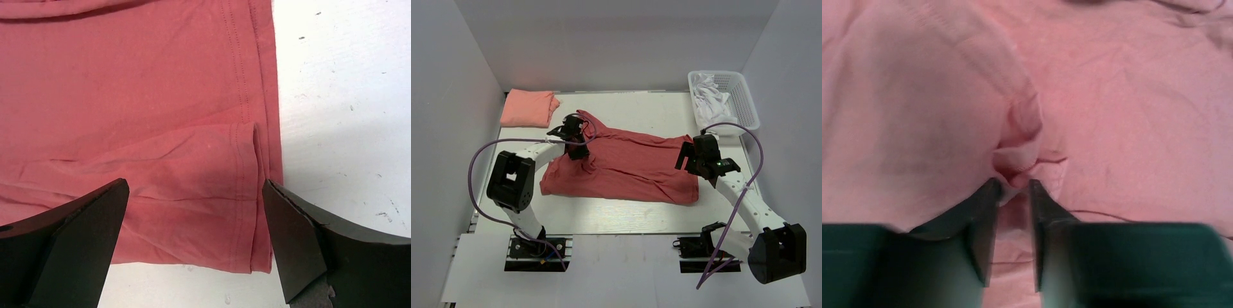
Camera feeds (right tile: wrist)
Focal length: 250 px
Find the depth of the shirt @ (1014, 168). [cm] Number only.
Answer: 17
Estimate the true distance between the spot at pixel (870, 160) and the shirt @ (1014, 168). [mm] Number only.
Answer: 88
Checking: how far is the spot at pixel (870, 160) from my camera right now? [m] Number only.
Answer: 0.15
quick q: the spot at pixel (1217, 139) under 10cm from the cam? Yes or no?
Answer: no
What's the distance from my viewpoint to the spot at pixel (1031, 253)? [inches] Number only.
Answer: 8
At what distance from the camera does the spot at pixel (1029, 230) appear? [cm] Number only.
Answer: 18
